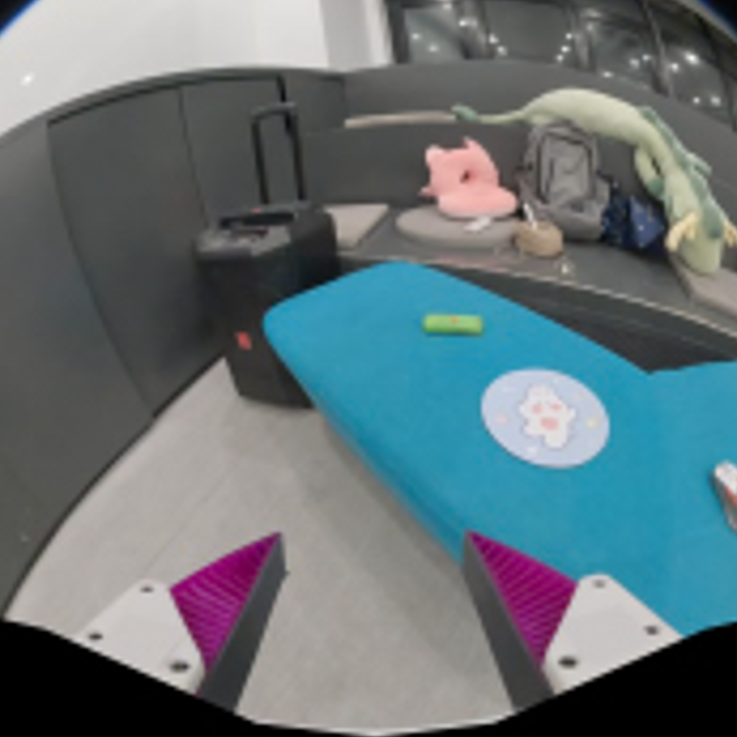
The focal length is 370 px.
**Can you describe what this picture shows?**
A gripper with magenta-lined fingers faces a blue surface holding a round mat and a small green item, with a black suitcase beside it and plush toys and a backpack on a bench behind.

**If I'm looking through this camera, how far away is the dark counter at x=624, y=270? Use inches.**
36.4

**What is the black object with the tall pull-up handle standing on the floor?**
It is a suitcase.

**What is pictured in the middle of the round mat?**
A white cartoon character

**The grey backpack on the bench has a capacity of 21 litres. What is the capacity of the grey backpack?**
The grey backpack has a capacity of 21 litres.

